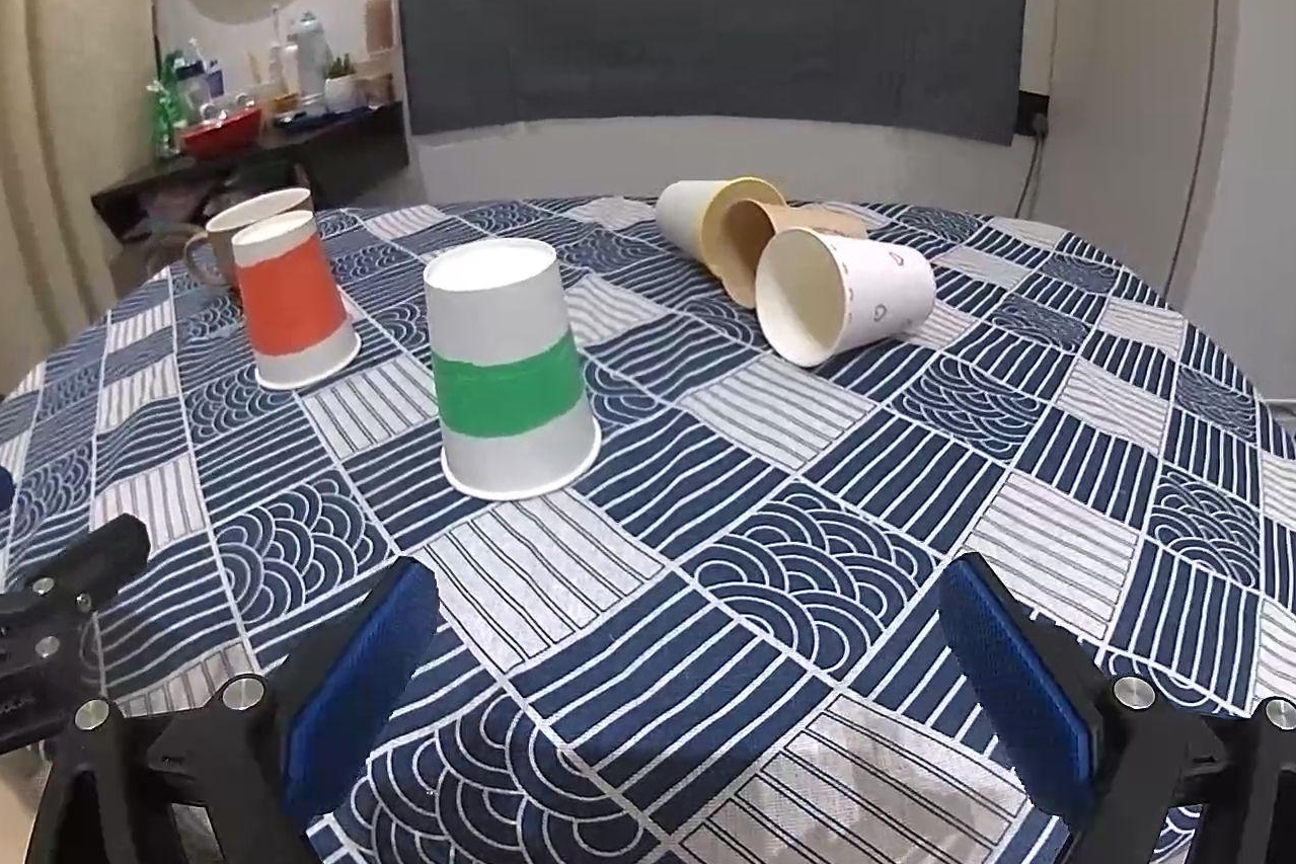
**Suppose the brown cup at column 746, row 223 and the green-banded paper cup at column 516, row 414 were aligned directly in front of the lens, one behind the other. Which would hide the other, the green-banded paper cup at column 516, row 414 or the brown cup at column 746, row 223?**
the green-banded paper cup

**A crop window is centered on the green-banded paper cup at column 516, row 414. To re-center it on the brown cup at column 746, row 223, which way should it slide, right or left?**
right

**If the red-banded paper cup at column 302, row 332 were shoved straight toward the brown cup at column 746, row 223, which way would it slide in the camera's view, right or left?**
right

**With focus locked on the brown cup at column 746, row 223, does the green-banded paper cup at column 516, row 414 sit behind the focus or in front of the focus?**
in front of the focus

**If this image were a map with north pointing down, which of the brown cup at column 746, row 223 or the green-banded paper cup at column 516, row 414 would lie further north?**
the green-banded paper cup

